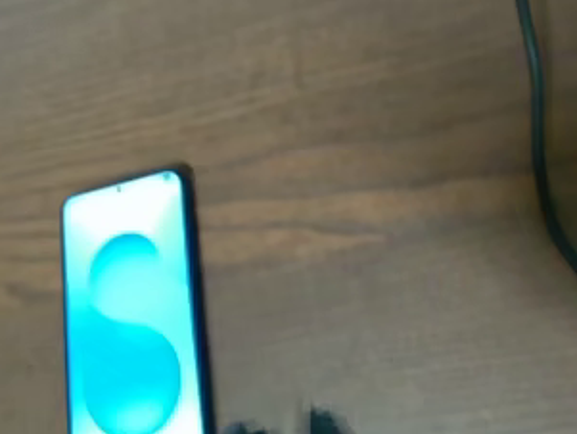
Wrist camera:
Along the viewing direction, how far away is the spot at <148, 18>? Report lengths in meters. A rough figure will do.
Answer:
0.36 m
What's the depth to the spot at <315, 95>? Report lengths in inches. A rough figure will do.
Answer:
12 in
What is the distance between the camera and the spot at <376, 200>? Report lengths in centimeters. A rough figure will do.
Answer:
29 cm
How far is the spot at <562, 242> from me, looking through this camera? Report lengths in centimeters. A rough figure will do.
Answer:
26 cm
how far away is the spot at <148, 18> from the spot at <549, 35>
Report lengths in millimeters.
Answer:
213 mm
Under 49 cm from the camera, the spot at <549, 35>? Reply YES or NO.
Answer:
YES
